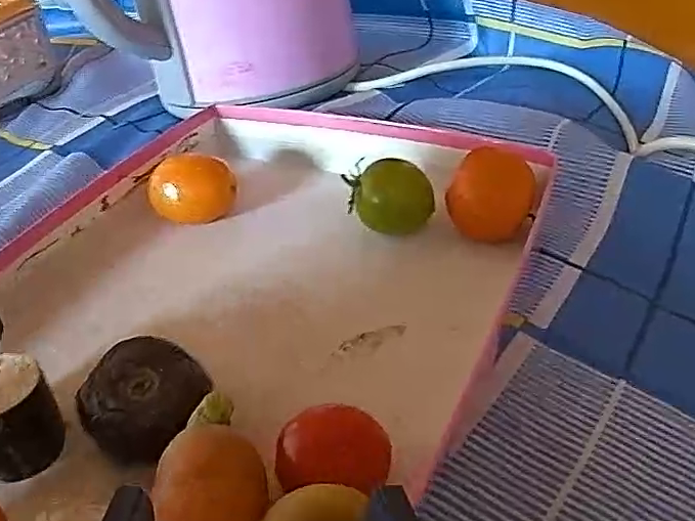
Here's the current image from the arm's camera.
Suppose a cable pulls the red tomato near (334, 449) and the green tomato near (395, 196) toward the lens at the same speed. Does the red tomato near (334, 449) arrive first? Yes.
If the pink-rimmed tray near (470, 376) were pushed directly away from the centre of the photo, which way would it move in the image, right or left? Right.
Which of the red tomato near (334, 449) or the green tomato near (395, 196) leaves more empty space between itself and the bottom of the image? The green tomato.
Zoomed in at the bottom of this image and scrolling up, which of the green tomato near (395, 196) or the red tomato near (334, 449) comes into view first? The red tomato.
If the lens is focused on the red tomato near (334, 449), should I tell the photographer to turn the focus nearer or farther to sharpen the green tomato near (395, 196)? Farther.
